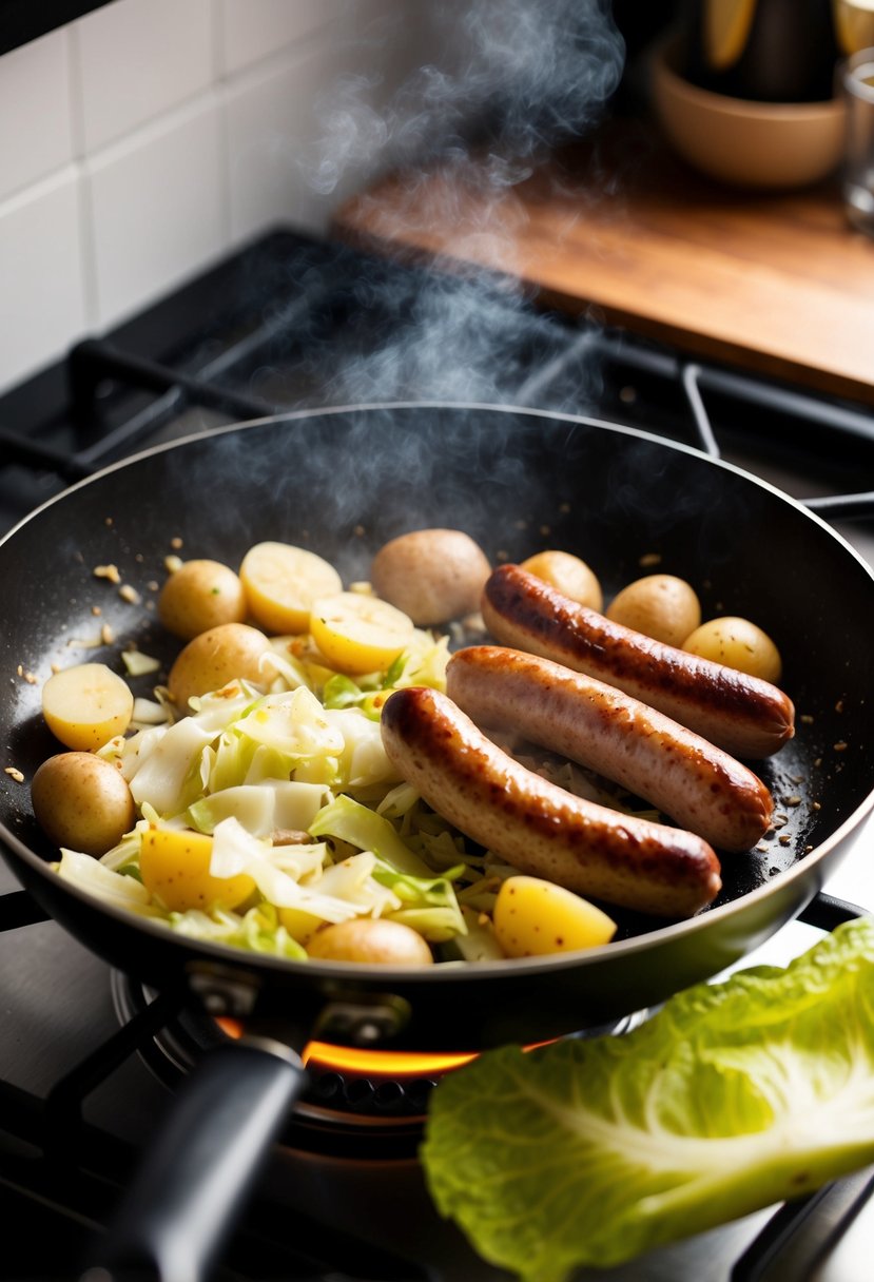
Can you estimate how long the stovetop burner located at x=333, y=1079 is in inches? 7.4
how big is the halved potato located at x=188, y=872 lengthwise
Give it in inches. 1.7
Would the browned sausage located at x=541, y=814 make it through a 0.6 inches-wide passage? no
Length of the whole baby potato located at x=370, y=944 (longest side) in inches? 1.7
